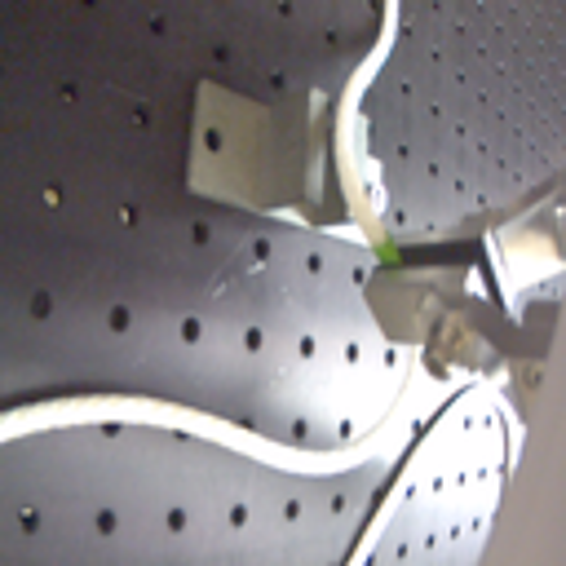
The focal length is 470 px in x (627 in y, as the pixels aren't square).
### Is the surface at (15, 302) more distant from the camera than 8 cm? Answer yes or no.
yes

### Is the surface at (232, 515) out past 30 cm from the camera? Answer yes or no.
no

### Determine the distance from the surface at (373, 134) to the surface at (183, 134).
9.0 cm

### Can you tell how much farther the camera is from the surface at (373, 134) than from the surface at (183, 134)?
5.3 cm

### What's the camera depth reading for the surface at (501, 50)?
27.5 cm

